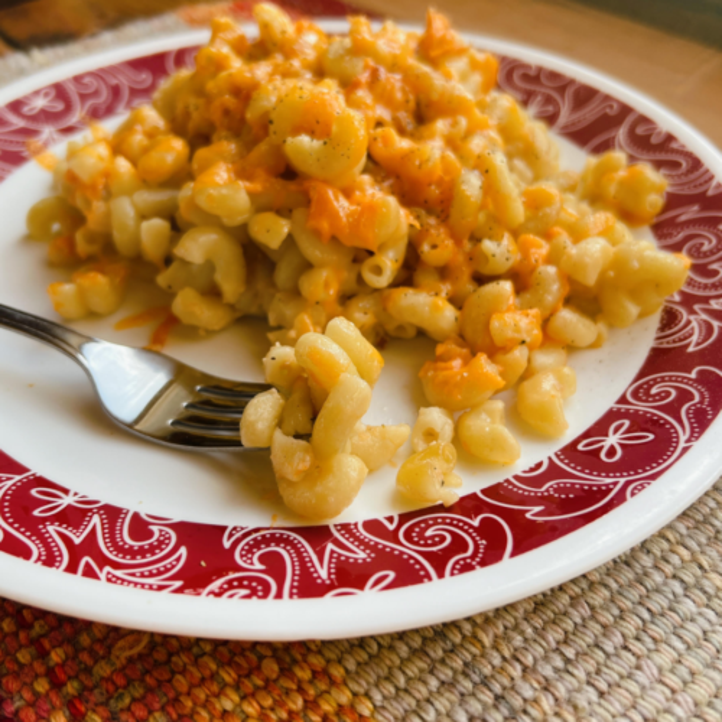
Q1. I need the width of the macaroni and cheese. Use inches. Reply in plain English.
A1. The macaroni and cheese is approximately 6.6 inches in width.

Q2. Between the macaroni and cheese at pixel (363, 241) and the fork tine at pixel (231, 392), what's the distance, in inches? Reply in plain English.
A2. The distance separating the macaroni and cheese at pixel (363, 241) and the fork tine at pixel (231, 392) is roughly 2.1 inches.

